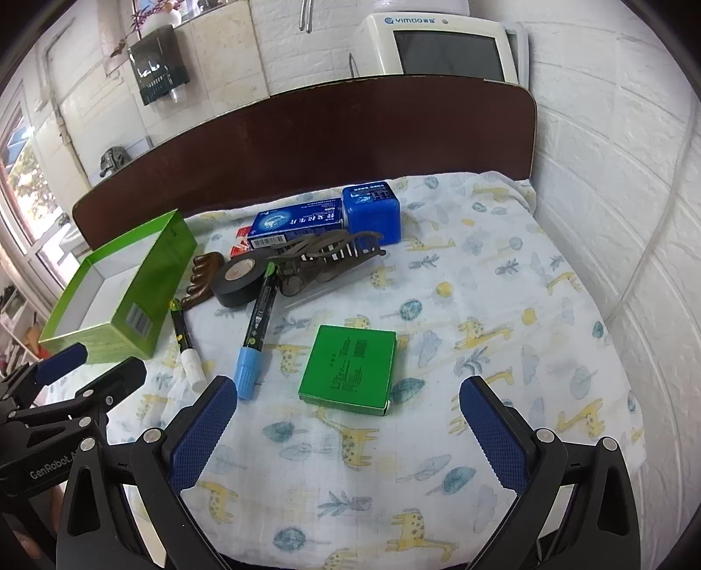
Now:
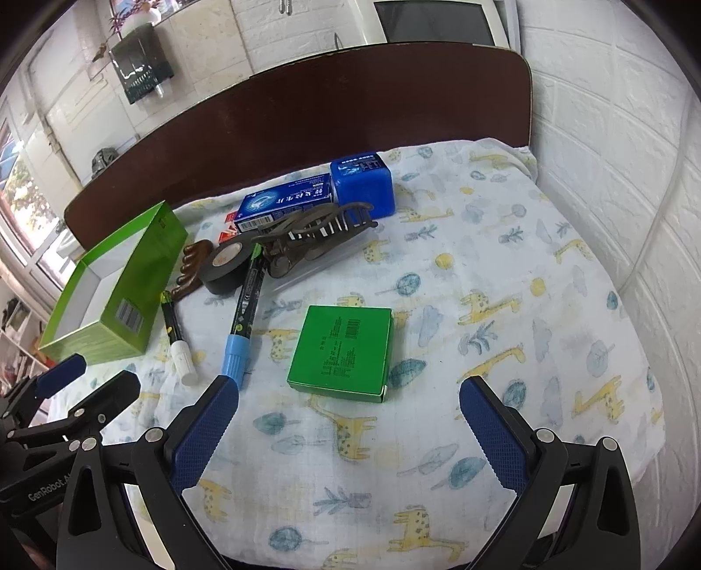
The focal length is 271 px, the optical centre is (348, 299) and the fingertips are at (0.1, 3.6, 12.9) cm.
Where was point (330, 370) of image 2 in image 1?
[338, 385]
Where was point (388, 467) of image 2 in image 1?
[387, 474]
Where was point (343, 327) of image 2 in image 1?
[352, 347]
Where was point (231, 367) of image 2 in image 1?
[242, 378]
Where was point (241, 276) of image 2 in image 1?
[254, 292]
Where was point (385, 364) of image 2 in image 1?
[389, 382]
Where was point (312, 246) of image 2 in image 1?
[323, 269]
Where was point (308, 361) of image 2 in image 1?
[318, 376]
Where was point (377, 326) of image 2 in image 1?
[383, 347]
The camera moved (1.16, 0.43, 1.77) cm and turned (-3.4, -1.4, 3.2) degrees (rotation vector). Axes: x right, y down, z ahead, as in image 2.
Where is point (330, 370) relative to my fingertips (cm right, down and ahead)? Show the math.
Same point in image 1: (338, 385)
Lens distortion: small
With the camera's turn undone = (338, 385) rotated by (3.4, 1.4, -3.2) degrees = (349, 368)
Disparity in x = 349 - 330 = 19 px
Pixels from centre = 349 - 348 = 1 px
Depth = (focal length · move right - pixels from centre · move ahead) / disparity = (271 · 1.16 - 1 · 1.77) / 19 = (314.36 - 1.77) / 19 = 312.59 / 19 = 16.5 cm
Right of the camera ≈ -1.2 cm
Down from the camera ≈ 4.4 cm
From the fingertips = (right, down, depth) - fingertips = (-1.2, 4.4, 16.5) - (0.1, 3.6, 12.9) = (-1.3, 0.8, 3.6) cm
Between the fingers? no
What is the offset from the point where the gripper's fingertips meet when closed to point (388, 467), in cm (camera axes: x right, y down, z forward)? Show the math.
Same point in image 1: (387, 474)
Lens distortion: too large to triangulate
Depth ≈ 13.2 cm
Right of the camera ≈ 2.3 cm
Down from the camera ≈ 9.6 cm
From the fingertips = (right, down, depth) - fingertips = (2.3, 9.6, 13.2) - (0.1, 3.6, 12.9) = (2.2, 6.0, 0.3) cm
Between the fingers? no
